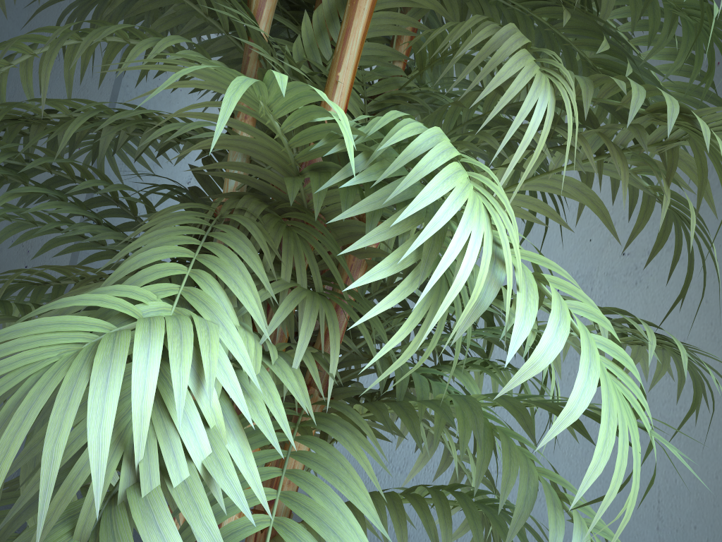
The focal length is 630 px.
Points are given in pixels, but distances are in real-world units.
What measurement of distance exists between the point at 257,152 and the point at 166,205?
65.6 inches

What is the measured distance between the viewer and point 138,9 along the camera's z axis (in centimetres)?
70

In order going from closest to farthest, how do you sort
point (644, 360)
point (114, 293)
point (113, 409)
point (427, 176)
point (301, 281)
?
point (113, 409), point (114, 293), point (301, 281), point (427, 176), point (644, 360)

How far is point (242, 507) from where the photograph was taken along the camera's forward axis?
310 millimetres

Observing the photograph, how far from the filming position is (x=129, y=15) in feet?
2.32

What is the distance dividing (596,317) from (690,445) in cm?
118

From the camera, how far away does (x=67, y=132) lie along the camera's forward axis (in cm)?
59

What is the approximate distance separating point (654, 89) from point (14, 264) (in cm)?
235

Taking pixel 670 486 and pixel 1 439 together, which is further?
pixel 670 486

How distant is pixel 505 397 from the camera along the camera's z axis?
1.56 ft

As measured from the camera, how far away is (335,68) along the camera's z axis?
1.92 feet

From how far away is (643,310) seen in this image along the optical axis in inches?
58.2

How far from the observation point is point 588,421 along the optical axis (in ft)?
4.88

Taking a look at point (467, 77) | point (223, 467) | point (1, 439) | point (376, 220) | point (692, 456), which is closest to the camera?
point (1, 439)

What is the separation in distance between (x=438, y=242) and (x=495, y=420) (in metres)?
0.21

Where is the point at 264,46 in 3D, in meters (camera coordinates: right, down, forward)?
(-0.09, -0.22, 0.61)

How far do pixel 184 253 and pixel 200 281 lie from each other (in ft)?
0.10

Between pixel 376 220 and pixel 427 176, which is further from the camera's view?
pixel 427 176

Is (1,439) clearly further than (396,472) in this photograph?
No

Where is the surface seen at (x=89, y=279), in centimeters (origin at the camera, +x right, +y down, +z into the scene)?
(-25, 1, 57)

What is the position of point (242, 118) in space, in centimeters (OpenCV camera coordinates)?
(-12, -15, 62)

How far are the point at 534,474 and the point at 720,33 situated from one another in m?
0.44

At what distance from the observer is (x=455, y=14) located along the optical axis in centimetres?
70
